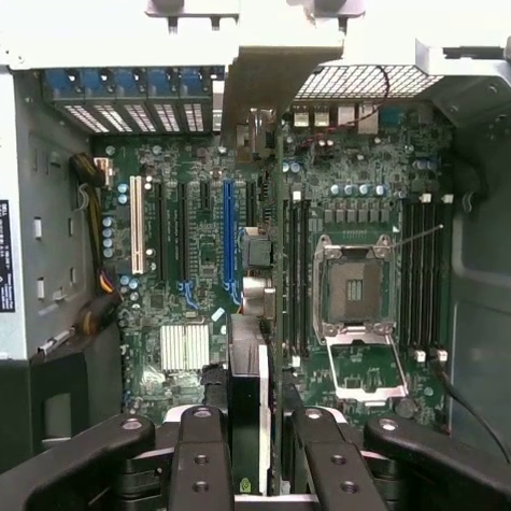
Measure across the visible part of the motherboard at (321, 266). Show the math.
True size: about 31.1 cm
Edge pixels: (109, 270), (447, 265)
Size in the image = sqrt((447 - 109)^2 + (270 - 265)^2) = 338 px
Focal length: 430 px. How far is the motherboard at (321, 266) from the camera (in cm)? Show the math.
Distance = focal length * true size / size in the image = 430 * 31.1 / 338 = 39.6 cm
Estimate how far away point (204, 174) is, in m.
0.382
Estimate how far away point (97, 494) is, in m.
0.091
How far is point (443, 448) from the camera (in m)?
0.091
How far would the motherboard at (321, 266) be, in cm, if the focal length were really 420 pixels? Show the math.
Distance = focal length * true size / size in the image = 420 * 31.1 / 338 = 38.6 cm
